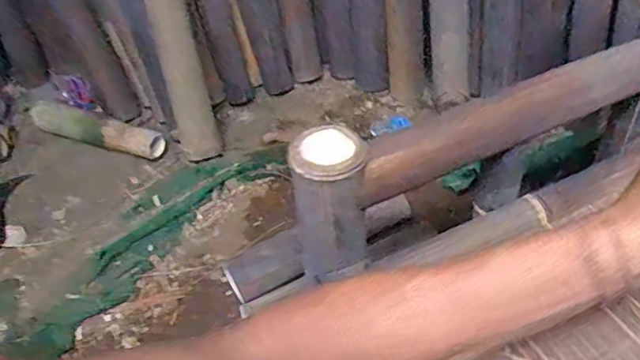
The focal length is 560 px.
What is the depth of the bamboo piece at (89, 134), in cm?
127.2
